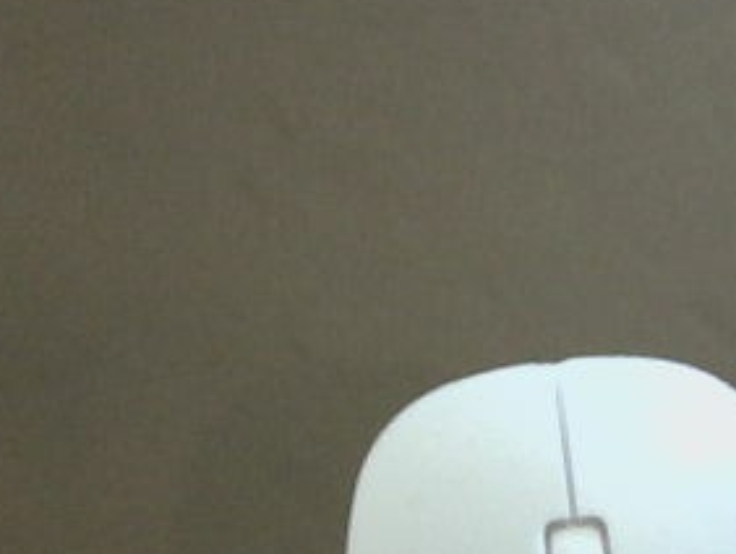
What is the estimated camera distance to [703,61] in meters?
0.223

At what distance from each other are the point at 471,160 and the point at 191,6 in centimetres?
6.1

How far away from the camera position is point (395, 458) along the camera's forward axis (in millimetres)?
132

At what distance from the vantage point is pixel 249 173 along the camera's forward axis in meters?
0.230

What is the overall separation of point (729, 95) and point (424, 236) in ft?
0.202

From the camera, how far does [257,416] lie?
0.217 metres

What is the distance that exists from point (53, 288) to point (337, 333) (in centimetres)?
5.2

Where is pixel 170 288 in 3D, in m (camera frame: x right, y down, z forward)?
(-0.035, 0.002, 0.226)

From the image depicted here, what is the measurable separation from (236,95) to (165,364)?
0.170ft

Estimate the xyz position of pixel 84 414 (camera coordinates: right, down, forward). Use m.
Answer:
(-0.049, 0.024, 0.222)

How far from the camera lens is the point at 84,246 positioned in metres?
0.231

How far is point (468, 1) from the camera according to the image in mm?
234

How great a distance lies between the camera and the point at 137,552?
213 mm

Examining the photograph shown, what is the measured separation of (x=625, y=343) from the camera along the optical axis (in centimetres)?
20.9

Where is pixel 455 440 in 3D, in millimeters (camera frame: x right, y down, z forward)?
(9, 18, 131)

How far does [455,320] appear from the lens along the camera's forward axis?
0.216m

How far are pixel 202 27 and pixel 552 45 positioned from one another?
0.065 meters

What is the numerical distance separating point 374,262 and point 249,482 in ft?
0.146
